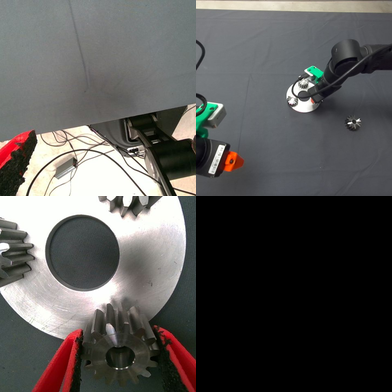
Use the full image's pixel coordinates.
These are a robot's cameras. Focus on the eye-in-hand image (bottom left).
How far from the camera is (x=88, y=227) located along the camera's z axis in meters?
0.10

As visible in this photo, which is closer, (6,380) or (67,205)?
(67,205)

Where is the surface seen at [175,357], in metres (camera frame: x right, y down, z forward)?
(0.035, 0.029, 0.069)

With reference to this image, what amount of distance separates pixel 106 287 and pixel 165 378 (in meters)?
0.07

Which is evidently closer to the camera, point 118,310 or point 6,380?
point 118,310

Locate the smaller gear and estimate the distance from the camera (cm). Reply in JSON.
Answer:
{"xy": [118, 352], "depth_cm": 8.8}

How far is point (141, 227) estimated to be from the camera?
0.10 meters

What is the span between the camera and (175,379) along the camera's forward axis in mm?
65

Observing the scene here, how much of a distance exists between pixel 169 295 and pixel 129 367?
5.8 cm

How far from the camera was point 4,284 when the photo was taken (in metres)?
0.10

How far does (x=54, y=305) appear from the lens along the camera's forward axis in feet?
0.39

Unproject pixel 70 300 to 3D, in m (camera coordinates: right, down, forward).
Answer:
(-0.020, 0.004, 0.117)

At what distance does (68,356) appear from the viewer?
8.3cm

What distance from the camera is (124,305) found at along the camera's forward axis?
4.51 inches

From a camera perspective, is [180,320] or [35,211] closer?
[35,211]

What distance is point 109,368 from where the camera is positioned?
3.27 inches

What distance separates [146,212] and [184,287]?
0.194ft

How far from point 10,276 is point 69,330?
0.189ft
